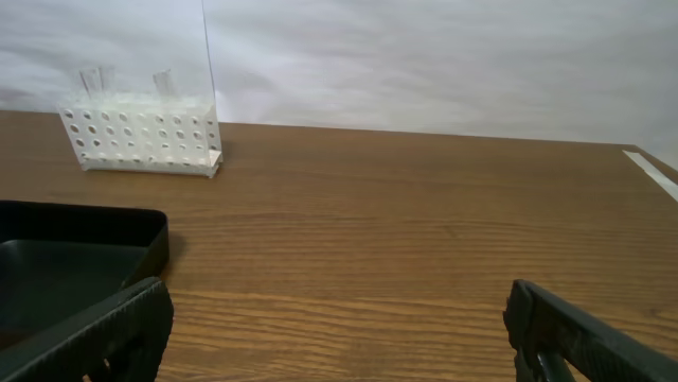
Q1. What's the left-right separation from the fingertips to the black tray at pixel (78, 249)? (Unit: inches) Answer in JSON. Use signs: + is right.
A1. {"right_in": -10.1}

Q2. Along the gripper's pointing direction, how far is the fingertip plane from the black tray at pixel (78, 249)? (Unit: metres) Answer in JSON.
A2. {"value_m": 0.193}

